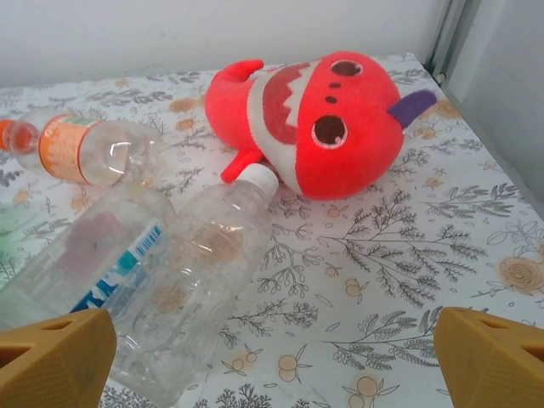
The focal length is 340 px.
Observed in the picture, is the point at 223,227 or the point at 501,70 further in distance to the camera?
the point at 501,70

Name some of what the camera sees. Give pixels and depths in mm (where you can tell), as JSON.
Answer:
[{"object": "orange-labelled bottle", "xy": [86, 149], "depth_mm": 261}, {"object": "clear white-capped bottle", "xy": [205, 264]}, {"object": "red plush toy", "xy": [314, 119], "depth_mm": 231}, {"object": "blue-labelled bottle", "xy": [77, 272], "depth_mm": 197}]

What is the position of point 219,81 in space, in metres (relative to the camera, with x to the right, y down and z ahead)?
(-0.054, -0.123, 0.336)

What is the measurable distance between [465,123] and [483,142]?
0.03 meters

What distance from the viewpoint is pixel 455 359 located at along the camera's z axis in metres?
0.09

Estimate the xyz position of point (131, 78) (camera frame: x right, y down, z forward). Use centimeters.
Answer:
(-18.5, -16.3, 43.4)

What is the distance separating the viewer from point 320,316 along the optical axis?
221 mm

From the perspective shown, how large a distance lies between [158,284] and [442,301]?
0.601 feet

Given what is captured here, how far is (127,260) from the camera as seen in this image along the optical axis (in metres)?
0.21

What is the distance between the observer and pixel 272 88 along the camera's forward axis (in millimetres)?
256

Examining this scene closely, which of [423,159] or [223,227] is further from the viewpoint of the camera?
[423,159]

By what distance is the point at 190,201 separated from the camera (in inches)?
8.59

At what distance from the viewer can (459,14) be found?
0.41 meters

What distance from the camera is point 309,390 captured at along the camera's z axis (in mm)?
193

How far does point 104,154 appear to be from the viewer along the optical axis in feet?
0.86

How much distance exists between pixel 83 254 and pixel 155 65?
361 mm

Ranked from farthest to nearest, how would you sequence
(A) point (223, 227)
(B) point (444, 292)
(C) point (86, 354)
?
(B) point (444, 292) → (A) point (223, 227) → (C) point (86, 354)

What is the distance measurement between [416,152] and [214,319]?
0.797 ft
